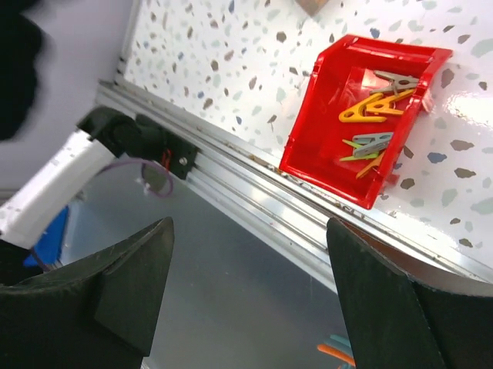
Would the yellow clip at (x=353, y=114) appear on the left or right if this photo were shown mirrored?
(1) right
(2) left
2
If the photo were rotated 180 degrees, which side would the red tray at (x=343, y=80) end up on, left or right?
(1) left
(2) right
1
